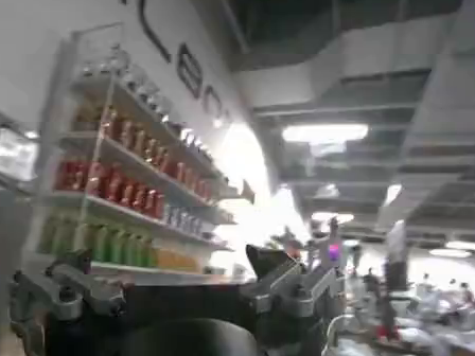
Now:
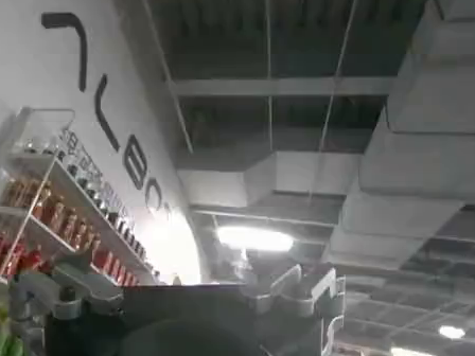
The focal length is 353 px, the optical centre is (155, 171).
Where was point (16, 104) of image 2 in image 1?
[64, 31]
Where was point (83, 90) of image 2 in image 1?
[124, 4]
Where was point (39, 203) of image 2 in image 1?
[107, 124]
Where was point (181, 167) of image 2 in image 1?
[237, 70]
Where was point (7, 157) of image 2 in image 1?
[68, 85]
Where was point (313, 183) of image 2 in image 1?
[390, 61]
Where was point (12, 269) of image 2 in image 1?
[96, 187]
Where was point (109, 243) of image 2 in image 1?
[177, 154]
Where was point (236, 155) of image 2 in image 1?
[297, 45]
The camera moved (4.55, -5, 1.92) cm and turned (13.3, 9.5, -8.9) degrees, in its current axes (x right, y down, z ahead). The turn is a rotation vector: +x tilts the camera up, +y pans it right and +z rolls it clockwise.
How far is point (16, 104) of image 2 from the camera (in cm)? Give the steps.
Match in image 1: (64, 31)
Lens distortion: small
Without the rotation = (64, 31) rotated by (-13.3, -9.5, 8.9) degrees = (24, 98)
Disparity in x = 24 - 16 = 8 px, too small to triangulate
Depth by eye ≈ 217.0 cm
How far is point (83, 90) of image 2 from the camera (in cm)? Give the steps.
Match in image 1: (124, 4)
Lens distortion: small
Without the rotation = (124, 4) rotated by (-13.3, -9.5, 8.9) degrees = (87, 86)
Disparity in x = 87 - 83 = 4 px, too small to triangulate
Depth by eye ≈ 288.5 cm
